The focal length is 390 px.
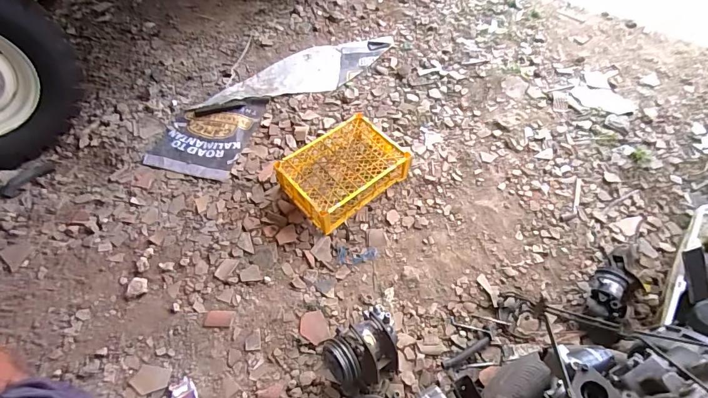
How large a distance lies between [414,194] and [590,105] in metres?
1.014

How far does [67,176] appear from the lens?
1628 mm

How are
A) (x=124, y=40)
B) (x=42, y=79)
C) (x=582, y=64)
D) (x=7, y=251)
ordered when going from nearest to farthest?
(x=7, y=251), (x=42, y=79), (x=582, y=64), (x=124, y=40)

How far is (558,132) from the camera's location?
1727 millimetres

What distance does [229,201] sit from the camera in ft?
5.016

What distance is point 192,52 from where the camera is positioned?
211.6 centimetres

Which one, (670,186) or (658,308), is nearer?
(658,308)

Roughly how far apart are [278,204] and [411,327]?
68.7cm

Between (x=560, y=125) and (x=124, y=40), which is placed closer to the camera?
(x=560, y=125)

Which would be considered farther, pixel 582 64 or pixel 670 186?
pixel 582 64

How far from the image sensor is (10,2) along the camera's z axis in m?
1.354

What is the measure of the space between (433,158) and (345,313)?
0.762m

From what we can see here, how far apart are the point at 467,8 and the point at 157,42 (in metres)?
1.820

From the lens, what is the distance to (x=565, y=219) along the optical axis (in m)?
1.493

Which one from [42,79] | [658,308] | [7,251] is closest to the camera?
[658,308]

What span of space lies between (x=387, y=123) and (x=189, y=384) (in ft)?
4.165

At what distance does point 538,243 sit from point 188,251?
4.252 ft

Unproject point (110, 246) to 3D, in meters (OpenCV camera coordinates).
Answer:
(-0.900, 0.177, 1.424)

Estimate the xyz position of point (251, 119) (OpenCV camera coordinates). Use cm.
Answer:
(-47.6, -37.1, 179.3)

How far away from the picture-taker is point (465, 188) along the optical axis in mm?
1572

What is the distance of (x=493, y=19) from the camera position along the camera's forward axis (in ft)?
7.429

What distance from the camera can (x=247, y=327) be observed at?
4.099 feet

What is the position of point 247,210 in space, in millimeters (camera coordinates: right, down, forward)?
(-414, 45, 1506)
